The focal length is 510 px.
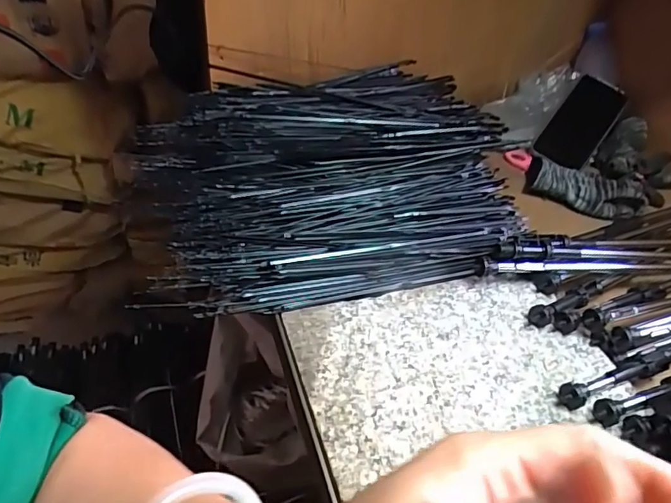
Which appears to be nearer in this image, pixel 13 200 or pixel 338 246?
pixel 338 246

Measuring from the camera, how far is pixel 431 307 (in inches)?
17.95

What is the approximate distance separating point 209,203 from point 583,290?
37.3 cm

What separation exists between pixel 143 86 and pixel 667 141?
86.0 cm

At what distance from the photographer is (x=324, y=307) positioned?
447mm

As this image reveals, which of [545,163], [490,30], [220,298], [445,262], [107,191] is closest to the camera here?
[220,298]

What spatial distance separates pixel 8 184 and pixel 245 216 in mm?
951

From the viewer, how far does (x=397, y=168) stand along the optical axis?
0.542 meters

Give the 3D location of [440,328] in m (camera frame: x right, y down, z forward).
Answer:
(0.091, 0.067, 0.440)

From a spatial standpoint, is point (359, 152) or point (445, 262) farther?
point (359, 152)

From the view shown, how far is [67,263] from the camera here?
4.584ft

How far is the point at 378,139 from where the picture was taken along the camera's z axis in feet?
1.845

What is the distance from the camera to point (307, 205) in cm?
50.5

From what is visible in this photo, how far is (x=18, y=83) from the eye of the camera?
1.014 m

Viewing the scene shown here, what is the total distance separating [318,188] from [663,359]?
348mm

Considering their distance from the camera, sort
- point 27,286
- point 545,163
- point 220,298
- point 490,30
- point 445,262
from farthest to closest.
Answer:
1. point 27,286
2. point 490,30
3. point 545,163
4. point 445,262
5. point 220,298

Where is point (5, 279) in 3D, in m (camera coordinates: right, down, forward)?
(-0.876, 0.074, 1.365)

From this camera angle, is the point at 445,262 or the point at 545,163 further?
the point at 545,163

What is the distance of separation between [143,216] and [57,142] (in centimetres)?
24.2

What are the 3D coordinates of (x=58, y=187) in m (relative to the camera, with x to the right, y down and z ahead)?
(-0.644, -0.149, 1.196)

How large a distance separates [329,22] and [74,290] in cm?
109.1

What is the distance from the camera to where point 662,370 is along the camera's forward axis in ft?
1.380

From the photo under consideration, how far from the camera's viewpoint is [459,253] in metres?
0.497
